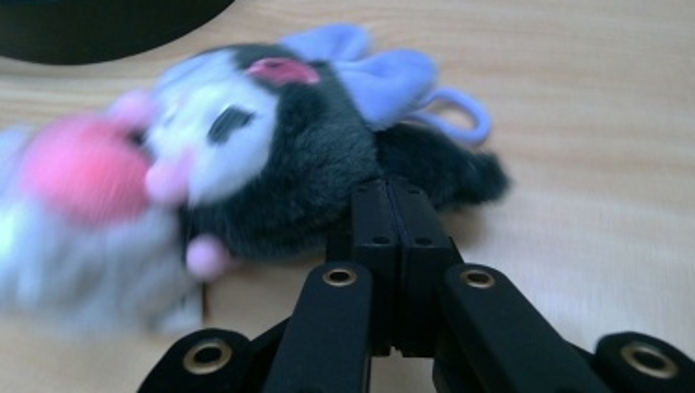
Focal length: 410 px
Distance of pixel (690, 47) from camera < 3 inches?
no
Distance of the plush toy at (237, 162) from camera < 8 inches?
yes
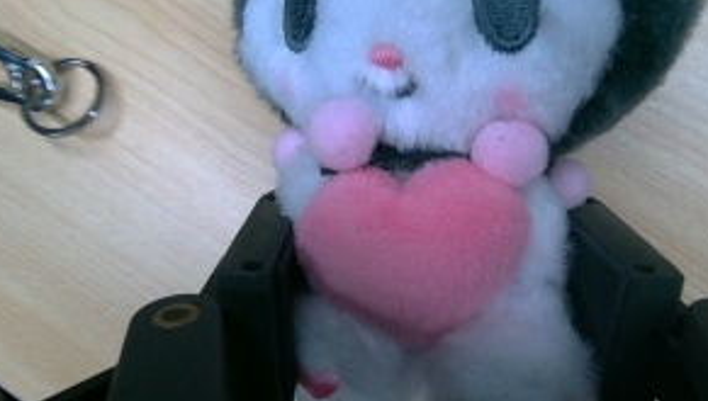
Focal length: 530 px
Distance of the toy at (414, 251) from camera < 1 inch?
no
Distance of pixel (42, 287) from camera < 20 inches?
yes
